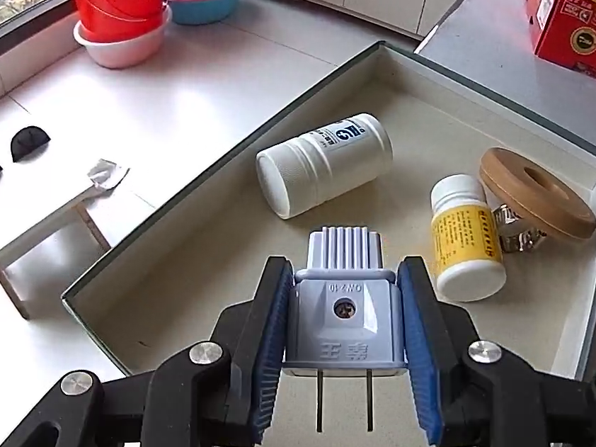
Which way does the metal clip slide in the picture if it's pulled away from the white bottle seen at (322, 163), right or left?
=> right
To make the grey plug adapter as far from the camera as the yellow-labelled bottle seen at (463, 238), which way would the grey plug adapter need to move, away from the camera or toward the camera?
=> away from the camera
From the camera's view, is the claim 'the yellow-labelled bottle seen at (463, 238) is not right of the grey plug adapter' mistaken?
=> yes
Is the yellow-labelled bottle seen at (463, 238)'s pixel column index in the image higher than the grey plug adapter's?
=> yes
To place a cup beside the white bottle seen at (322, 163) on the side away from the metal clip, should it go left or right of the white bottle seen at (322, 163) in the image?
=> left
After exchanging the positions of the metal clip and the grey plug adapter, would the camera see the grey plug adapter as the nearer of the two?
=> no
